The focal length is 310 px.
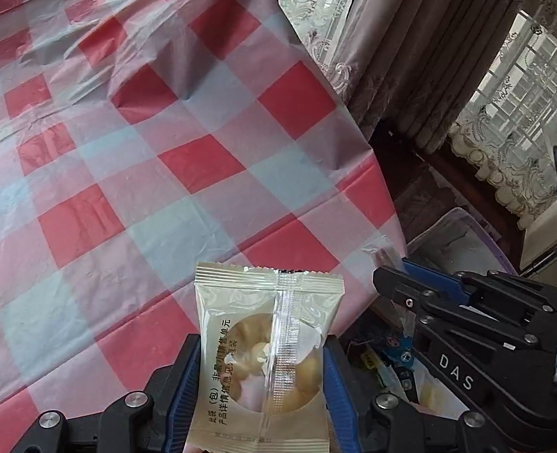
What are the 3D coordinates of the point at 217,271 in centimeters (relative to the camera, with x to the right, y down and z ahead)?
(-2.6, 1.9, 12.8)

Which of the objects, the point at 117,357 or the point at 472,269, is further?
the point at 472,269

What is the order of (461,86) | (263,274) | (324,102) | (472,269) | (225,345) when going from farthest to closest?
(461,86) → (472,269) → (324,102) → (263,274) → (225,345)

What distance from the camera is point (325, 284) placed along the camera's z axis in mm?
123

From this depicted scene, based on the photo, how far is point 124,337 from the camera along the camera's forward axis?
6.02 inches

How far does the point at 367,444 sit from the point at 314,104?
0.260m

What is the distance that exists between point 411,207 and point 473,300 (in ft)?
4.399

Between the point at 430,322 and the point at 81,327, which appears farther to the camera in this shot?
the point at 81,327

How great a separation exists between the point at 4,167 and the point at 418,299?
34.4 centimetres

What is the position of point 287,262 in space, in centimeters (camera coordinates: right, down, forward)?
(0.6, 2.5, 21.3)

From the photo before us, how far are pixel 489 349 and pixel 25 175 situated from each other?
0.333 meters

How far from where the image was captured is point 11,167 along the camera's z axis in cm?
19.7

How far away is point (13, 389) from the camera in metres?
0.109

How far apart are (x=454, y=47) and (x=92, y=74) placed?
4.875 feet

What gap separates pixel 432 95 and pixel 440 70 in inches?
5.93

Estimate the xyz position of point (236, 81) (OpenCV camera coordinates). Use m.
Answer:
(-0.038, -0.142, 0.271)

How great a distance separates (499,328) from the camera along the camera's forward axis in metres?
0.103

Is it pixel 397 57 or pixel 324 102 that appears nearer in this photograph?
pixel 324 102

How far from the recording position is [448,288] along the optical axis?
6.36 inches

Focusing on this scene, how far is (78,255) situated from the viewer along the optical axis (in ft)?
0.568

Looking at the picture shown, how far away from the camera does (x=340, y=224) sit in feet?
0.816

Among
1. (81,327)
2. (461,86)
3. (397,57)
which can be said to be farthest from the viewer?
(461,86)

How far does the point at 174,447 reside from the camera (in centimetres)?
5.9
